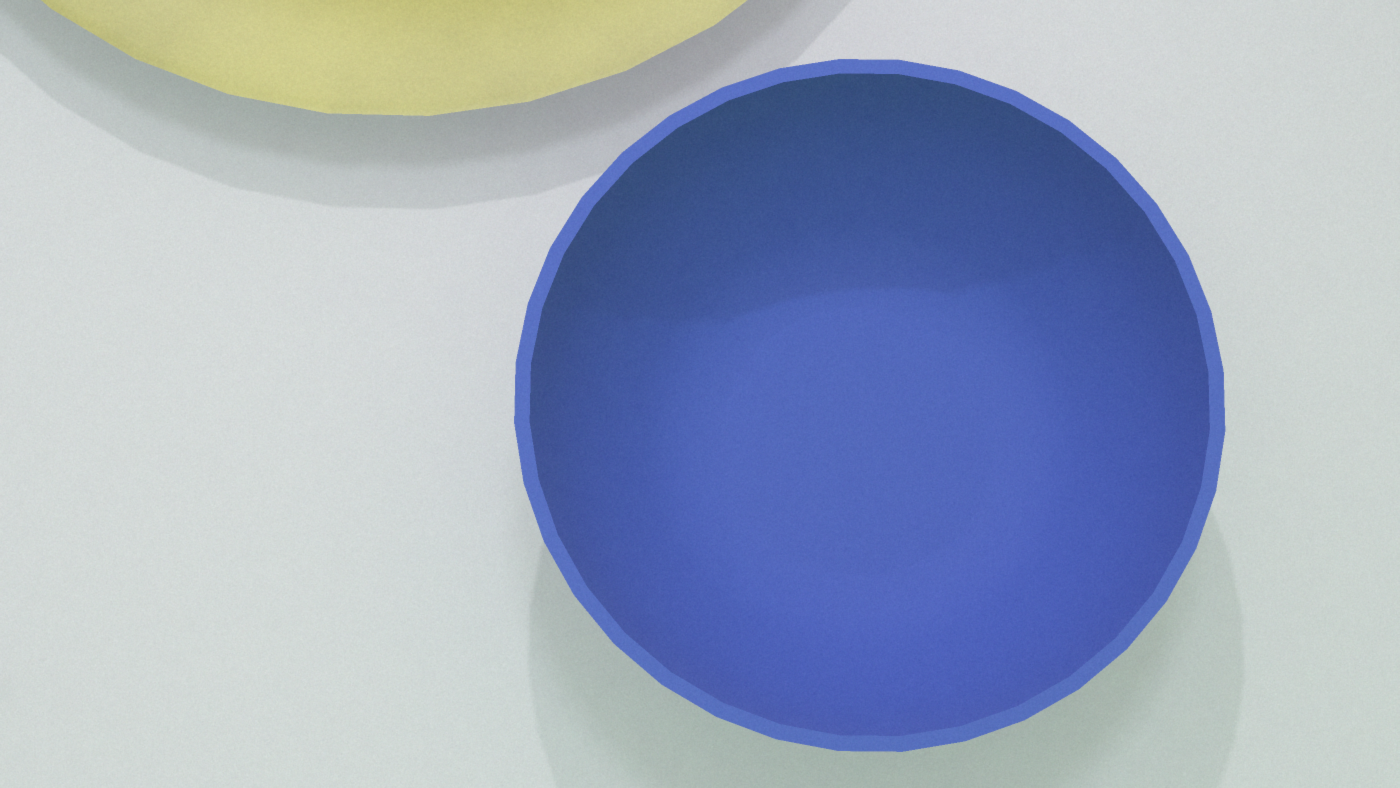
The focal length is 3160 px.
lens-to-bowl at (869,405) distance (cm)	65.3
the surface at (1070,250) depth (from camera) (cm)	64.2
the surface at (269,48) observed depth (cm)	65.8
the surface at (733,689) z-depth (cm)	61.1
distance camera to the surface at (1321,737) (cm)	64.2
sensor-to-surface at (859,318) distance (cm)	65.7
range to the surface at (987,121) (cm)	63.3
